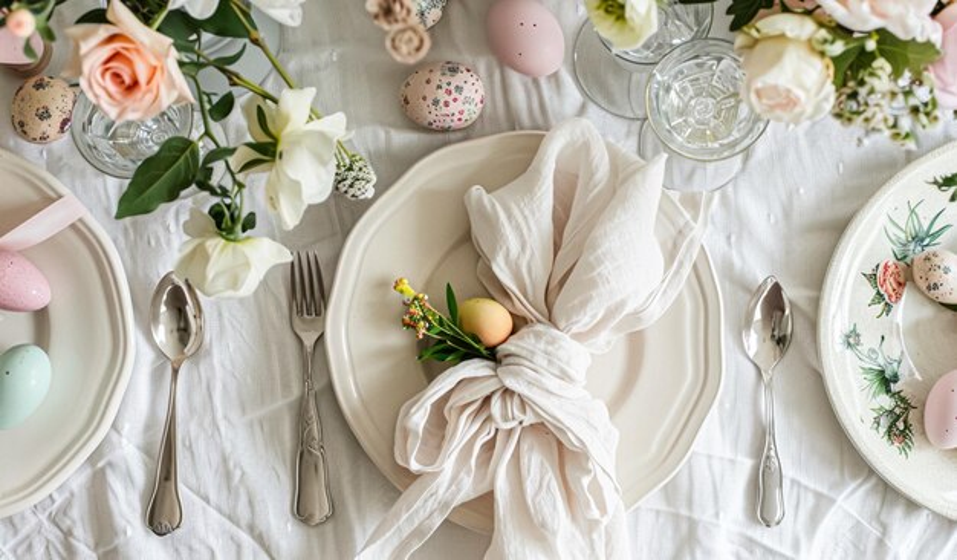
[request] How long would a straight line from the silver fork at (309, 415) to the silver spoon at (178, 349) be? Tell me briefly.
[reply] About 100 mm.
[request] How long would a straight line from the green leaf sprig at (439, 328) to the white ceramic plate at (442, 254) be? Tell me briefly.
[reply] About 64 mm.
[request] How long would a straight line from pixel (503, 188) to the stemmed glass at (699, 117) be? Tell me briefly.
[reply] About 144 mm.
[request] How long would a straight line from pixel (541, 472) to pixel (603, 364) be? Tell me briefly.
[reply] About 94 mm.
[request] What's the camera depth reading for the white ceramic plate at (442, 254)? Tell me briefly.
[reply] Somewhere near 973 mm.
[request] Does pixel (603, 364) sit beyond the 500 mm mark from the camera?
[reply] yes
